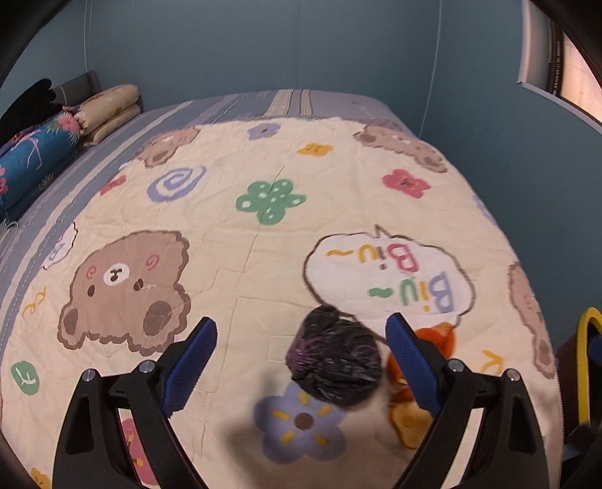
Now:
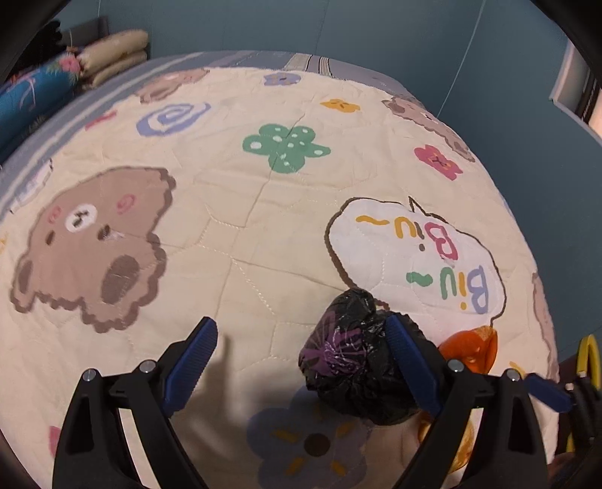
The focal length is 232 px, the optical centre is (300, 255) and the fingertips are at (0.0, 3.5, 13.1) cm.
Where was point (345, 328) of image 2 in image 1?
[310, 336]
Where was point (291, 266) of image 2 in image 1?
[278, 296]
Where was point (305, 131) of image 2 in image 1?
[284, 184]
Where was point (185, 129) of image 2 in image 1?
[189, 194]
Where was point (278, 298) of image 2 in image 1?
[270, 319]
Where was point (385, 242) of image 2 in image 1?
[350, 268]
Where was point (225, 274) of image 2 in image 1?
[233, 307]
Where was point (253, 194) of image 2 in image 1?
[247, 245]
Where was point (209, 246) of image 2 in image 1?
[219, 288]
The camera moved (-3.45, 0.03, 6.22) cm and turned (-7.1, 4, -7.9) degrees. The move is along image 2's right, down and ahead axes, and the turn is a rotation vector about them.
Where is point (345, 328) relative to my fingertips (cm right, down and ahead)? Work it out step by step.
Match in image 1: (310, 336)
Lens distortion: small
With the camera's turn undone = (310, 336) rotated by (7.1, -4, 7.9) degrees = (285, 305)
Parallax in x = 285 - 345 = -60 px
Pixels from centre = 285 - 300 = -15 px
Depth = (focal length * move right - pixels from centre * move ahead) / parallax = (232 * (-3.45) - (-15) * 6.22) / (-60) = (-800.4 - (-93.3)) / (-60) = -707.1 / (-60) = 11.8 cm
Right of the camera: about 2.4 cm
Down from the camera: about 3.9 cm
Offset = (right, down, depth) - fingertips = (2.4, 3.9, 11.8) - (0.0, 3.5, 13.1) = (2.4, 0.4, -1.3) cm
Would closing now pinch that exact spot? maybe
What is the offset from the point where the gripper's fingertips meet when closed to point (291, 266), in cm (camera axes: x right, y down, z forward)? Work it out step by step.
Match in image 1: (278, 296)
Lens distortion: small
With the camera's turn undone = (278, 296) rotated by (7.1, -4, 7.9) degrees = (258, 263)
Parallax in x = 258 - 291 = -33 px
Pixels from centre = 258 - 300 = -42 px
Depth = (focal length * move right - pixels from centre * move ahead) / parallax = (232 * (-3.45) - (-42) * 6.22) / (-33) = (-800.4 - (-261.24)) / (-33) = -539.16 / (-33) = 16.3 cm
Right of the camera = (x - centre x) * depth / focal length = (291 - 300) * 16.3 / 232 = -0.6 cm
Down from the camera = (y - centre y) * depth / focal length = (266 - 255) * 16.3 / 232 = 0.8 cm
Offset = (right, down, depth) - fingertips = (-0.6, 0.8, 16.3) - (0.0, 3.5, 13.1) = (-0.6, -2.7, 3.2) cm
Would closing now pinch that exact spot? no
